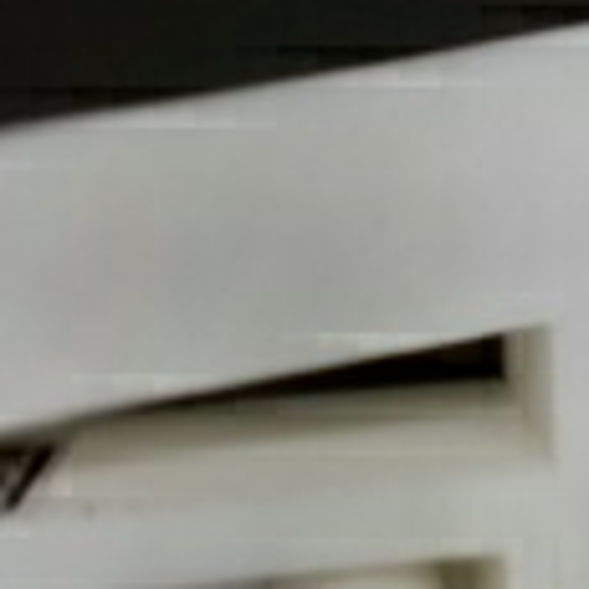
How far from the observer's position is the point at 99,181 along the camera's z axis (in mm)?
109

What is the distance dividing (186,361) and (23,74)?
0.040 meters

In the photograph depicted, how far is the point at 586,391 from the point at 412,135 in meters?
0.032

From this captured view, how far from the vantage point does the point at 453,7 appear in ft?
0.412

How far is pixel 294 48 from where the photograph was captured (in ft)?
0.416

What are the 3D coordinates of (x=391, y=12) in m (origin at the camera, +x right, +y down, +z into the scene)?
(0.015, -0.024, 0.126)

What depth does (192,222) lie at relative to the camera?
10.9cm

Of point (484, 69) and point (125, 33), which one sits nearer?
point (484, 69)

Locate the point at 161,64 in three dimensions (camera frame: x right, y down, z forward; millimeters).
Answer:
(-21, -20, 127)

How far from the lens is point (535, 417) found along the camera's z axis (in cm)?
11.4

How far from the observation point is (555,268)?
0.357 feet

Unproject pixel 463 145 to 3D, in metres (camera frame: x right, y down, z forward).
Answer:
(0.022, -0.011, 0.107)

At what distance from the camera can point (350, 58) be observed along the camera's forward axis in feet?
0.419

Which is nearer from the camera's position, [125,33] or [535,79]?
[535,79]

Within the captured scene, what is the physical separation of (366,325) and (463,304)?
0.044 ft

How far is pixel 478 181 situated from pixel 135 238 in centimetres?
4.6

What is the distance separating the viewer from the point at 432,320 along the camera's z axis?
0.109 m

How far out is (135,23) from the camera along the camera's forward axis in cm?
12.7

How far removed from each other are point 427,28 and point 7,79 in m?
0.065
